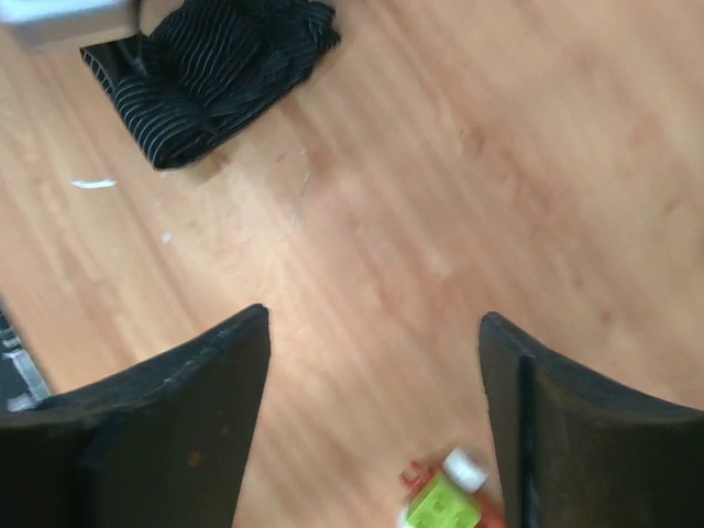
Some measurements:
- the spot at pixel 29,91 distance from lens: 0.383 m
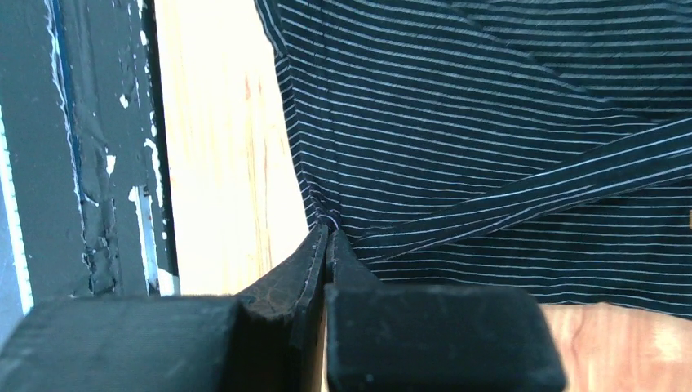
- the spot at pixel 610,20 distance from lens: 0.168 m
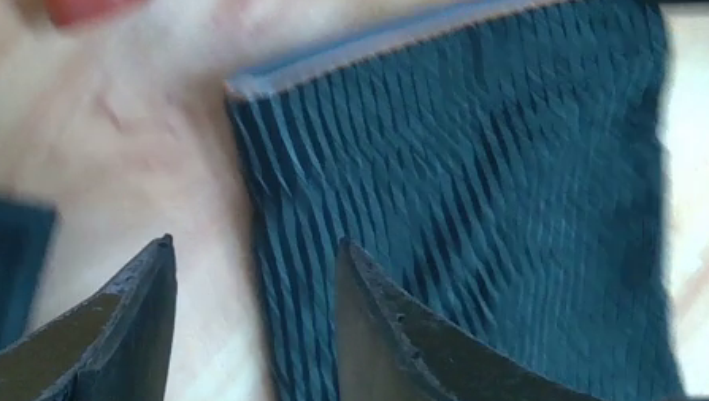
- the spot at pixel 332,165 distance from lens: 0.200 m
